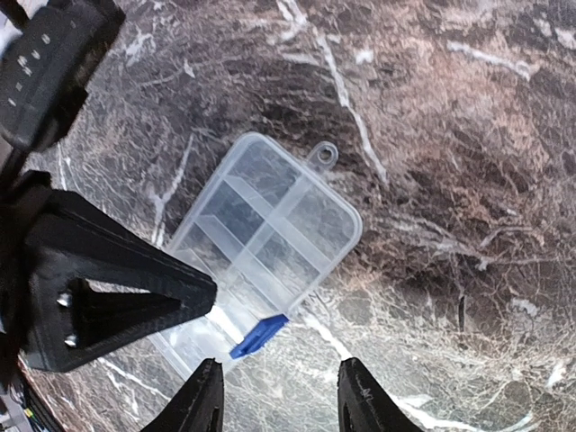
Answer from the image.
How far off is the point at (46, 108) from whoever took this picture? ~6.7 cm
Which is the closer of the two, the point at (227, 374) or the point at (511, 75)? the point at (511, 75)
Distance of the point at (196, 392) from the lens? ~7.1 cm
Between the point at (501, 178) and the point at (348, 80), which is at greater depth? the point at (348, 80)
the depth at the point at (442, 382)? ~11.8 cm
